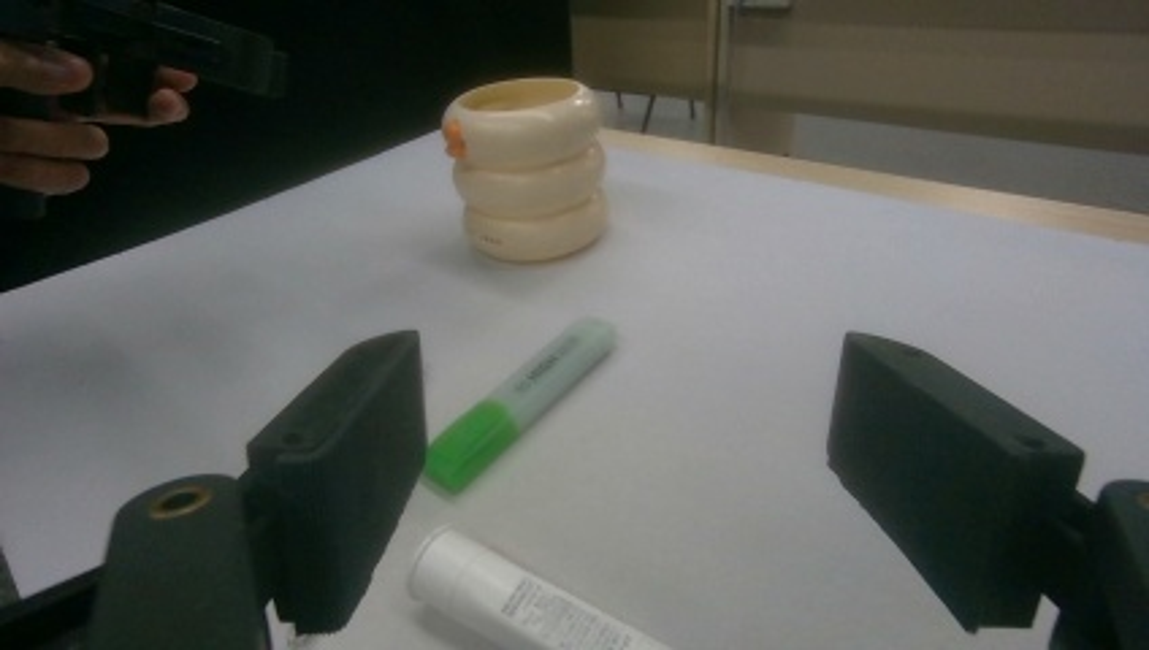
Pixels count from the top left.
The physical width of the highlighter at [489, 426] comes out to 0.023 meters.
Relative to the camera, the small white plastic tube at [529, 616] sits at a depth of 0.174 meters.
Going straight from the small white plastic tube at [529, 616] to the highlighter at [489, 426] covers 0.091 meters.
